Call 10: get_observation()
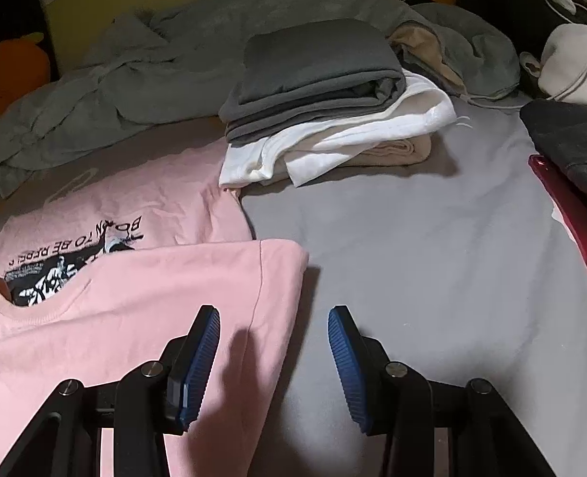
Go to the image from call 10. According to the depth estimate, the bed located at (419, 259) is 177 millimetres from the camera.
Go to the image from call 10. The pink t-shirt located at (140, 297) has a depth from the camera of 172 millimetres.
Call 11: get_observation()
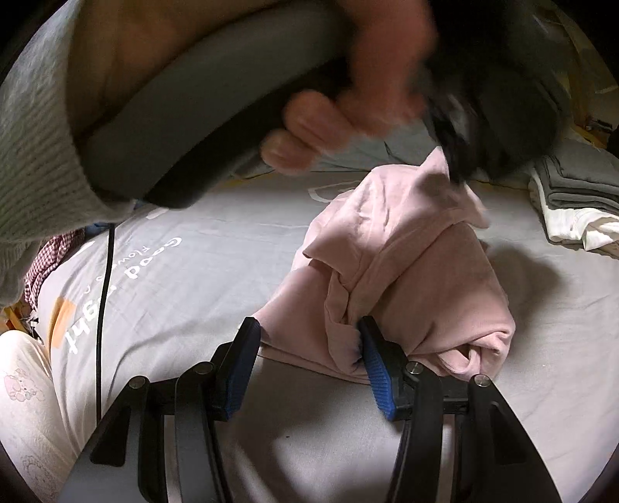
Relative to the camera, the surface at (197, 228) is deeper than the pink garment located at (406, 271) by 205 millimetres.
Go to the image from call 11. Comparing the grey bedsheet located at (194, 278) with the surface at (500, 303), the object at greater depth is the grey bedsheet located at (194, 278).
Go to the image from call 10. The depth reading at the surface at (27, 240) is 295 millimetres.
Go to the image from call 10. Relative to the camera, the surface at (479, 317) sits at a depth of 139 millimetres.
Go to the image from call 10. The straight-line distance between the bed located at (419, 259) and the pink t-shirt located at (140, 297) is 182 millimetres.
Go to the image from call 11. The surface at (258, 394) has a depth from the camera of 109 millimetres.
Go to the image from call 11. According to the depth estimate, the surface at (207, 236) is 293 millimetres from the camera.
